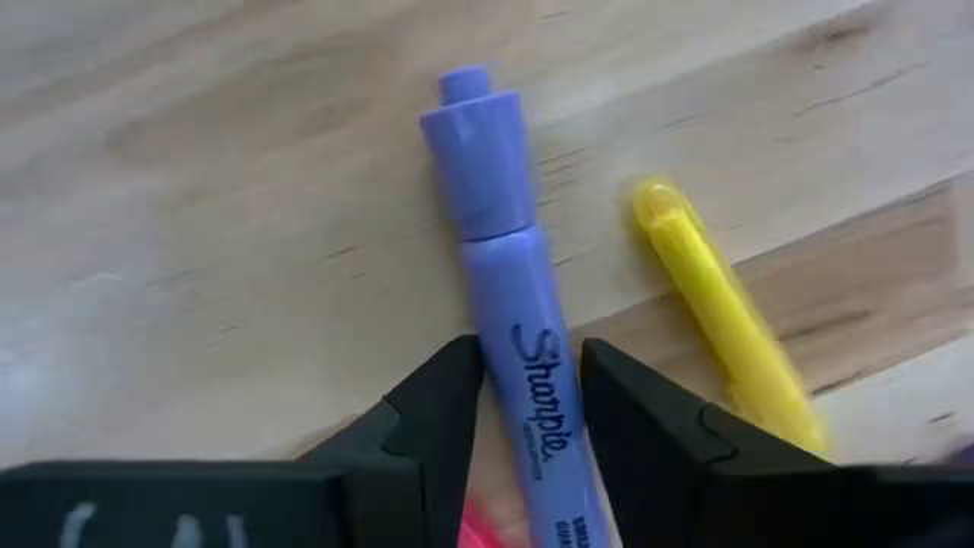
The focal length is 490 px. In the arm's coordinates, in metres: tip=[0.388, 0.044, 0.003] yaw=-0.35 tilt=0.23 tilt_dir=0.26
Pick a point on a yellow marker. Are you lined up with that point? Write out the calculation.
Yellow marker: pixel (725, 320)
Spot straight below the gripper: (535, 364)
Error right in the picture ≈ 0.037 m
Error up in the picture ≈ 0.012 m
Picture right, in the arm's axes = (cos(yaw), sin(yaw)) = (cos(-0.35), sin(-0.35)) = (0.939, -0.343)
Picture up, in the arm's axes = (-sin(yaw), cos(yaw)) = (0.343, 0.939)
Move = error right × picture right + error up × picture up = 0.037 × (0.939, -0.343) + 0.012 × (0.343, 0.939) = (0.039, -0.001) m
New position = tip + move = (0.388, 0.044) + (0.039, -0.001) = (0.427, 0.043) m
Distance to move = √(0.039² + (-0.001)²) = 0.039 m
Lined up (within 0.02 m)? 0.039 ≥ 0.02, so no
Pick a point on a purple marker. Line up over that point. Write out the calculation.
Purple marker: pixel (513, 326)
Spot straight below the gripper: (535, 364)
Error right in the picture ≈ -0.008 m
Error up in the picture ≈ 0.014 m
Picture right, in the arm's axes = (cos(yaw), sin(yaw)) = (cos(-0.35), sin(-0.35)) = (0.939, -0.343)
Picture up, in the arm's axes = (-sin(yaw), cos(yaw)) = (0.343, 0.939)
Move = error right × picture right + error up × picture up = -0.008 × (0.939, -0.343) + 0.014 × (0.343, 0.939) = (-0.003, 0.016) m
New position = tip + move = (0.388, 0.044) + (-0.003, 0.016) = (0.385, 0.060) m
Distance to move = √((-0.003)² + 0.016²) = 0.016 m
Lined up before the move (within 0.02 m)? 0.016 < 0.02, so yes
